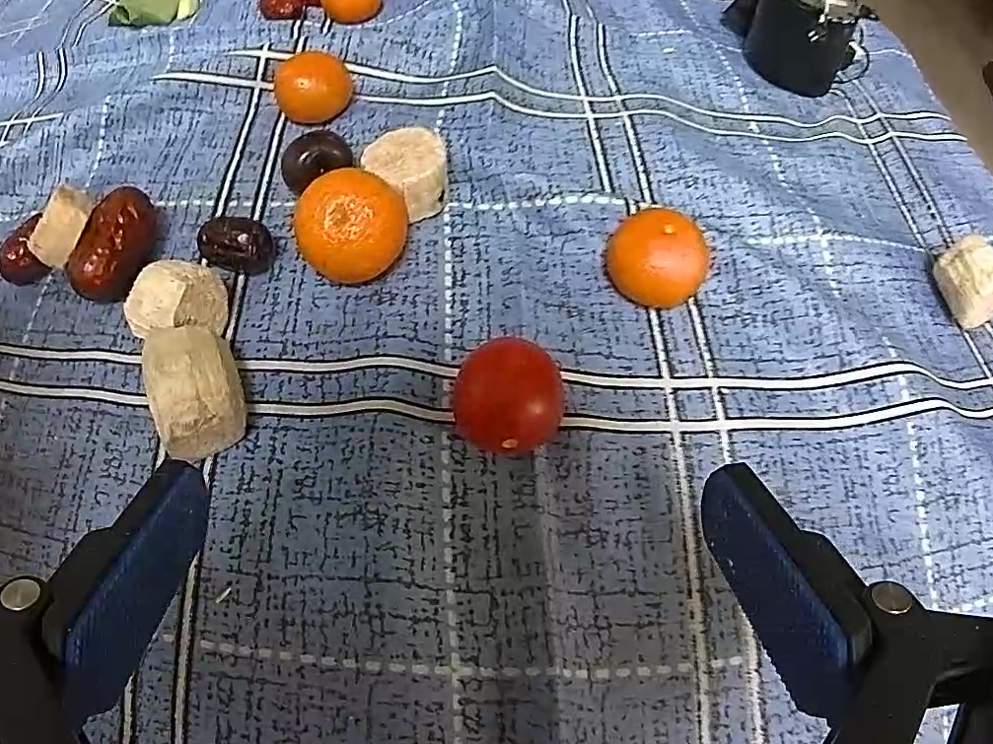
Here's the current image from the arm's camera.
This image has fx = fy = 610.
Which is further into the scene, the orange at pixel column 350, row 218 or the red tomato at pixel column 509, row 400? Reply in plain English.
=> The more distant is the orange.
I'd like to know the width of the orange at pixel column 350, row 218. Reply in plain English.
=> Maybe 3.7 centimeters.
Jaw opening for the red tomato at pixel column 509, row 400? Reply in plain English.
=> Around 2.9 centimeters across.
